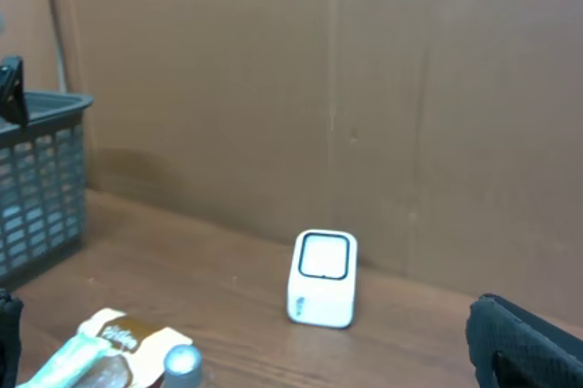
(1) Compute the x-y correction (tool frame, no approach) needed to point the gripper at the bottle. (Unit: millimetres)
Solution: 59 millimeters to the left; 234 millimeters down
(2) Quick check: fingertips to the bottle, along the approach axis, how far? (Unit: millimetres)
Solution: 186 millimeters
